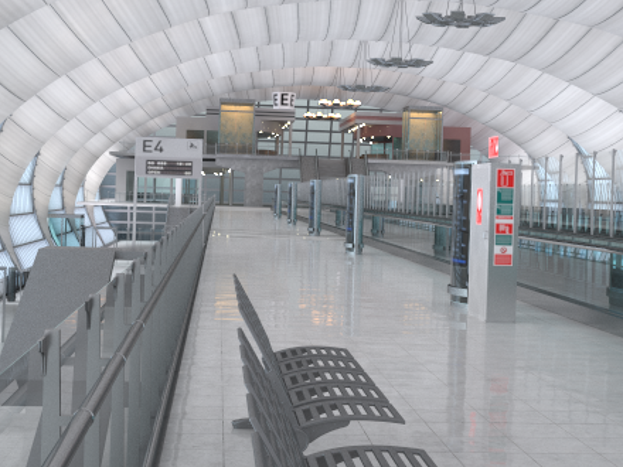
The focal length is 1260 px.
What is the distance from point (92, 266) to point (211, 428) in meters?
20.2

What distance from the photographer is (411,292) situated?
18438mm

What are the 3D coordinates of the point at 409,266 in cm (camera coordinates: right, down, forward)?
(198, 66, 2515)

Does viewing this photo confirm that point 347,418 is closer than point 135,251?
Yes

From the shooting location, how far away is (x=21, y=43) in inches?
2327

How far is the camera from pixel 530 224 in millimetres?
23424

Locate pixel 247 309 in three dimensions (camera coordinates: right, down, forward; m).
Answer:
(-0.31, 0.37, 6.13)

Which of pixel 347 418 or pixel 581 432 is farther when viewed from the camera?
pixel 581 432

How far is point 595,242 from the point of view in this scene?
60.8ft

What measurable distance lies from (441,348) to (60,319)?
48.0ft

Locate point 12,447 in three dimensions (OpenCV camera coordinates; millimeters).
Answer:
(-570, 408, 2428)

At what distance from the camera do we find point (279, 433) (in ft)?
11.1

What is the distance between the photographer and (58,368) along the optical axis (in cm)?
284

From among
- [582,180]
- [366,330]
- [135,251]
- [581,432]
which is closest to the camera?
[581,432]

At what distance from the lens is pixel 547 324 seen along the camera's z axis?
46.5 feet

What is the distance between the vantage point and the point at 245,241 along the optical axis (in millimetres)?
35607

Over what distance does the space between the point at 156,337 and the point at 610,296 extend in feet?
24.4

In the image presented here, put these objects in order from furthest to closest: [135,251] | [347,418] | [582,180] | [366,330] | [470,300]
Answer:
[135,251] > [582,180] > [470,300] > [366,330] > [347,418]

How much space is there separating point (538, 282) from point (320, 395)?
37.5 feet

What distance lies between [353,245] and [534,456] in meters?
22.7

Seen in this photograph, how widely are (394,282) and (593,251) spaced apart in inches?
250

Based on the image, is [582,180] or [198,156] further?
[198,156]

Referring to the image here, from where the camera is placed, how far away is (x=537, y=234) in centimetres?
2194
